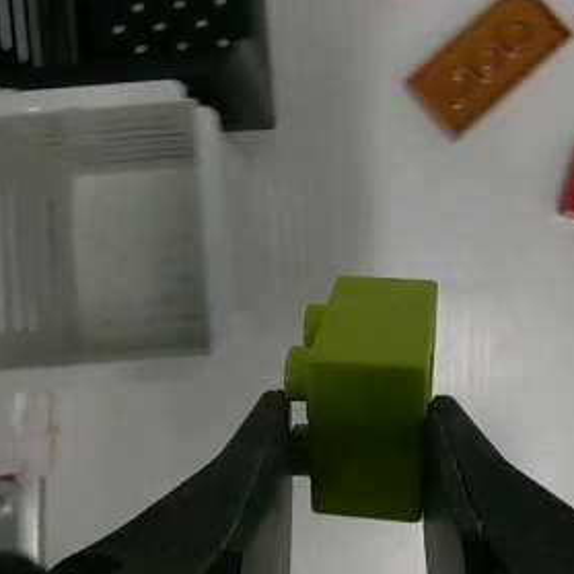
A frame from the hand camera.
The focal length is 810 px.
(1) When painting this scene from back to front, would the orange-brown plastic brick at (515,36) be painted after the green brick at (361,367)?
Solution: No
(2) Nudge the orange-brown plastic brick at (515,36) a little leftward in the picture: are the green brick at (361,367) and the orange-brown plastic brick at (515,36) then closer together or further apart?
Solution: Closer together
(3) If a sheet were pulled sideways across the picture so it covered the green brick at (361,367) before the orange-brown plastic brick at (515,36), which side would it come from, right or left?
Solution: Left
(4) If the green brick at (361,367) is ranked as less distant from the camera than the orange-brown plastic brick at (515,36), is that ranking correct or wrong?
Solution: Correct
